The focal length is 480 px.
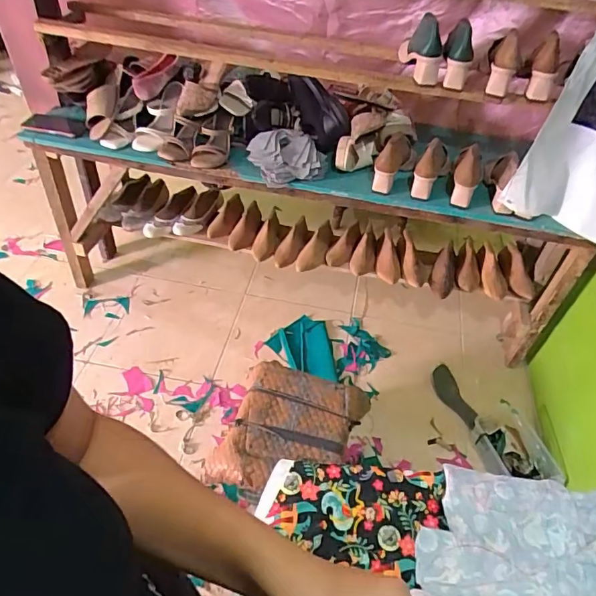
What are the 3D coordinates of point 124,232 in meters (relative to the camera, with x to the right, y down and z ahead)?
(-0.703, -0.266, 1.979)

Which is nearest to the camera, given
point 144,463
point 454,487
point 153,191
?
point 144,463

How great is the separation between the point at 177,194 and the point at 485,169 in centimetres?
104.6

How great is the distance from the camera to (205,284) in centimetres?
184.4

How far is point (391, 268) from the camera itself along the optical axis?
1.62 meters

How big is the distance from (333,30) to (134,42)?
0.58m

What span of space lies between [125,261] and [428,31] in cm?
135.2

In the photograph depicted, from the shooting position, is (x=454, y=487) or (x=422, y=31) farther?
(x=422, y=31)

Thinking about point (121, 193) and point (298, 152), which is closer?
point (298, 152)

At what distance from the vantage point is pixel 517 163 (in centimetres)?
110.6

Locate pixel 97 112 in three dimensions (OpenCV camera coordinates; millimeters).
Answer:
(-560, -519, 1359)

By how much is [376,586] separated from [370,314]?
1497 mm

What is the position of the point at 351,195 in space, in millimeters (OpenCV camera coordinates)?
(140, -267, 1233)

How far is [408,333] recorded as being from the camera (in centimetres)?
171.4

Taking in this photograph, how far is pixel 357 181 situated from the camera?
1.26 meters

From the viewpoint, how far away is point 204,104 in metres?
1.32

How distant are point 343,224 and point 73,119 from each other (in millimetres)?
1120

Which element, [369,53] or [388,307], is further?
[388,307]

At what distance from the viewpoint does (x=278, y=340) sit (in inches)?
65.33

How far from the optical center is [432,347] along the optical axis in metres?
1.68

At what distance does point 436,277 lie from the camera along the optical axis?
1617mm

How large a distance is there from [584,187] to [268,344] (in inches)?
41.11

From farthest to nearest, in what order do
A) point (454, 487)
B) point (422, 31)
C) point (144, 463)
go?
1. point (422, 31)
2. point (454, 487)
3. point (144, 463)
